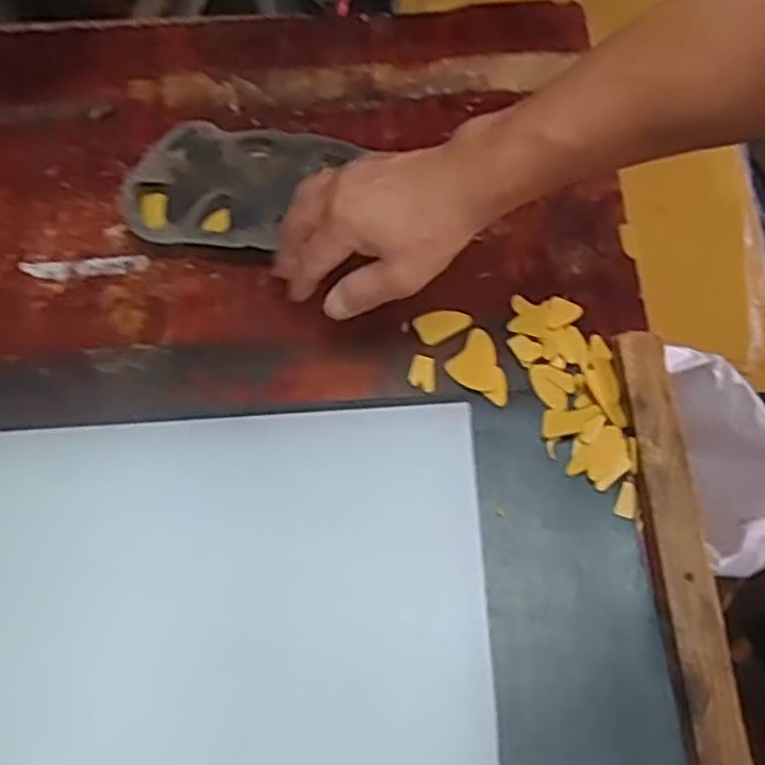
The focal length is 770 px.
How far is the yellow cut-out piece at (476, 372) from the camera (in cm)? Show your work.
Edges: (446, 359), (506, 404)
Real span ≈ 5.4 cm
Apparent span = √((506 − 446)² + (404 − 359)²) = 75 px
Distance from the camera = focal length × real span / apparent span = 770 × 5.4 / 75 = 55.4 cm
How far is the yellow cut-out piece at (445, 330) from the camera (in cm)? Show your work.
Edges: (419, 339), (471, 316)
Real span ≈ 4.2 cm
Apparent span = √((471 − 419)² + (339 − 316)²) = 57 px
Distance from the camera = focal length × real span / apparent span = 770 × 4.2 / 57 = 56.7 cm
